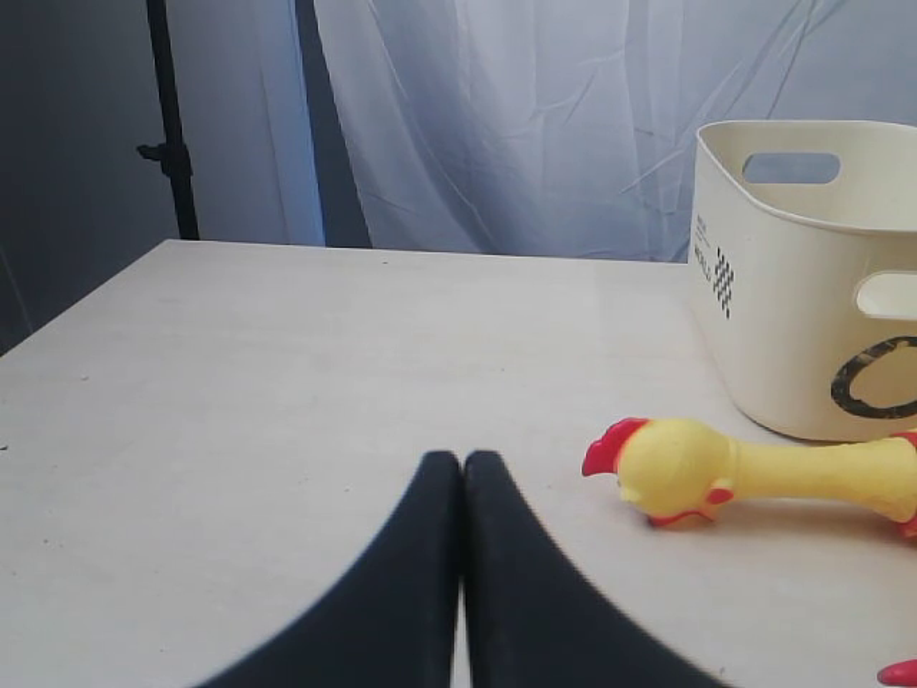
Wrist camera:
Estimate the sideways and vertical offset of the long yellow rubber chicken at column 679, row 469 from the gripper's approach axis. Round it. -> right 4 inches / down 5 inches
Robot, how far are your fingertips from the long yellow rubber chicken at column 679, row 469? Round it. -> roughly 10 inches
